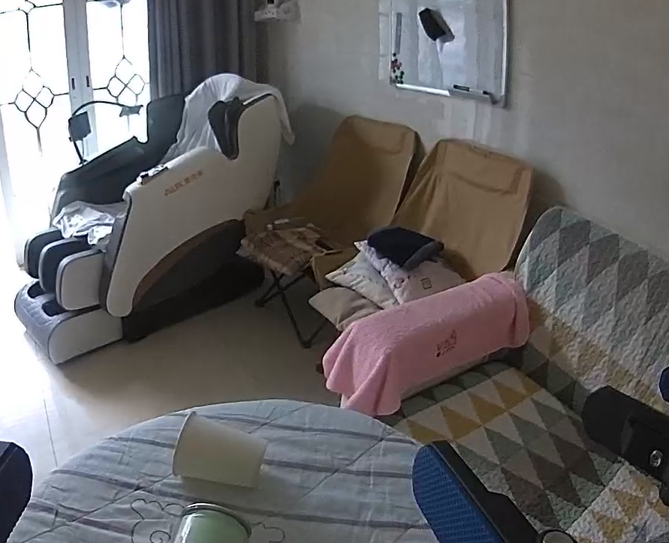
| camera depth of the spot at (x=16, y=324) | 1848 millimetres |
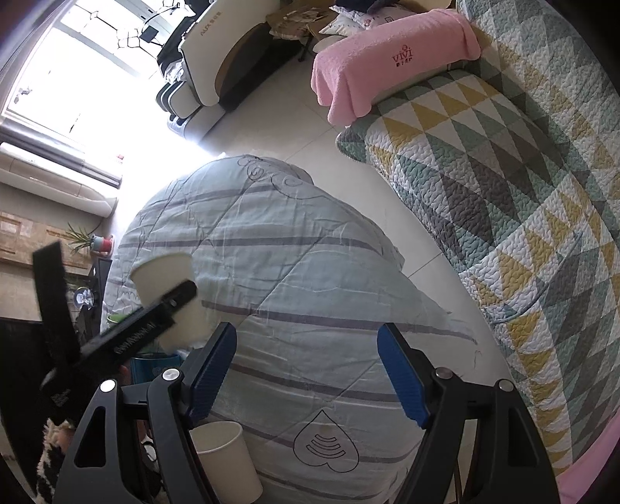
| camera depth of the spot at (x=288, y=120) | 1185 millimetres |
